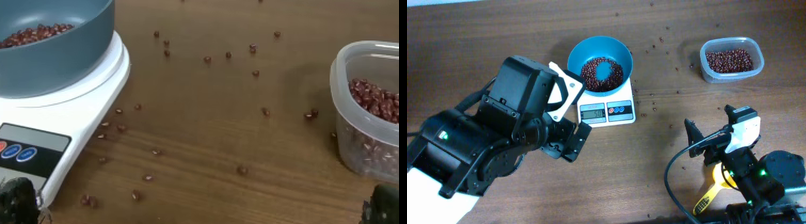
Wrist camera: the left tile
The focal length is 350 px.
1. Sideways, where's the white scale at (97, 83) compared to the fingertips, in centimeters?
Maybe 10.3 cm to the left.
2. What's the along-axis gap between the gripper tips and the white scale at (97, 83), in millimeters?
The white scale at (97, 83): 221 mm.
